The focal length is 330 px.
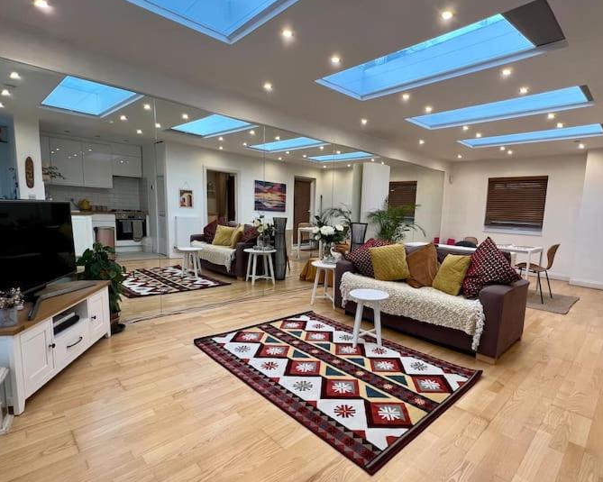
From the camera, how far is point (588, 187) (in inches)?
235

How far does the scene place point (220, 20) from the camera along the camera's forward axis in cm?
288

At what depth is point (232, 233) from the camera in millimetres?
4824

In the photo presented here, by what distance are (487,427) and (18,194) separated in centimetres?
385

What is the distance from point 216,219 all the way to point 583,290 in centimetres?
654

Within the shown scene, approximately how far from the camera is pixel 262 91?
420cm

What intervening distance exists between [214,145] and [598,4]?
396cm

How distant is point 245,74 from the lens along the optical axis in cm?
371

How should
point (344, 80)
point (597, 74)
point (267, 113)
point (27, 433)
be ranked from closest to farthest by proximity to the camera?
point (27, 433) → point (597, 74) → point (344, 80) → point (267, 113)

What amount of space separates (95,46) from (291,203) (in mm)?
2941

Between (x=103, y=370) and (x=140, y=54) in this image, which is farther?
(x=140, y=54)

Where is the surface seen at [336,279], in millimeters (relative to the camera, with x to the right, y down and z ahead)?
(456, 491, 4062)

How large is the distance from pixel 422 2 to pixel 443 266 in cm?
222

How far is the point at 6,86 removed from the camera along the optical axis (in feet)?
9.63

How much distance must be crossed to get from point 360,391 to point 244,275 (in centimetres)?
305

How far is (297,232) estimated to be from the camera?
550 centimetres

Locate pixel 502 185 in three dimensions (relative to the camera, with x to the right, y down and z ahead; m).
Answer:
(4.82, -1.32, 7.59)

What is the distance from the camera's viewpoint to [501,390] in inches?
90.7

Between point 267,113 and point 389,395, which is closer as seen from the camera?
point 389,395

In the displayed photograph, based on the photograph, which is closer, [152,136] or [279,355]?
[279,355]

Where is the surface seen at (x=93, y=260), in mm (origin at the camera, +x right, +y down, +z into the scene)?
(-1918, 196, 3229)

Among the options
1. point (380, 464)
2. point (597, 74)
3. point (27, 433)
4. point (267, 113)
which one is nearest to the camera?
point (380, 464)

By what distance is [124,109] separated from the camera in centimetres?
370
